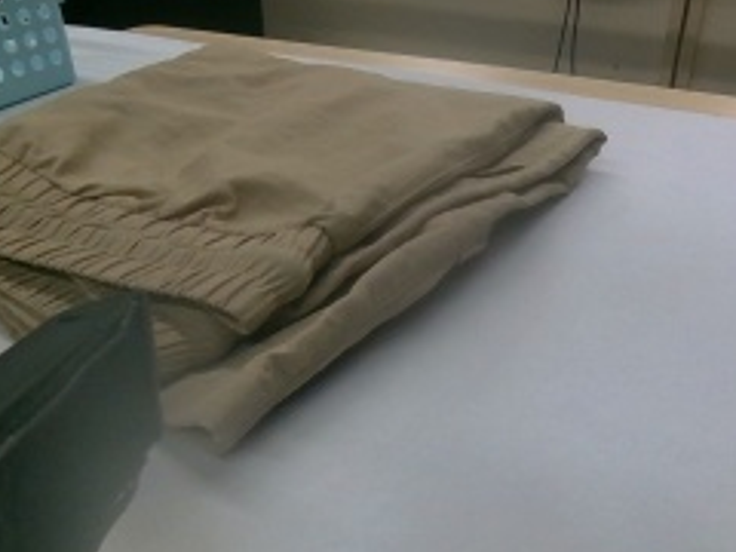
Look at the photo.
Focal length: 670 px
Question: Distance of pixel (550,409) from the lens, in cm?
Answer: approximately 20.2 cm

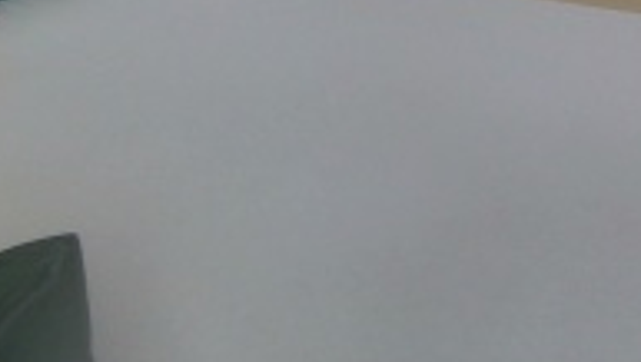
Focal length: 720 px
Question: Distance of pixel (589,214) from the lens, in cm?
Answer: approximately 24.6 cm

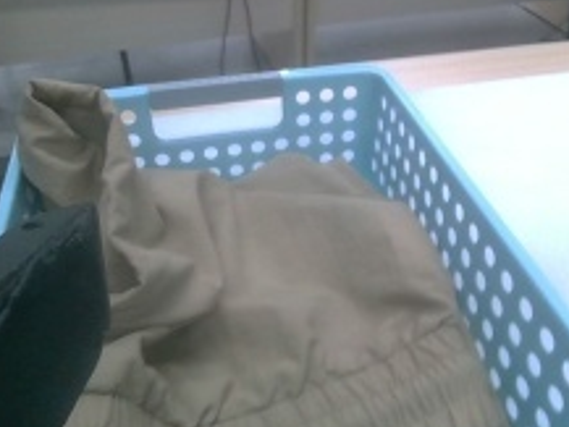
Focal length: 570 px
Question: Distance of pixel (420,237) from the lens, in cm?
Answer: approximately 28.6 cm

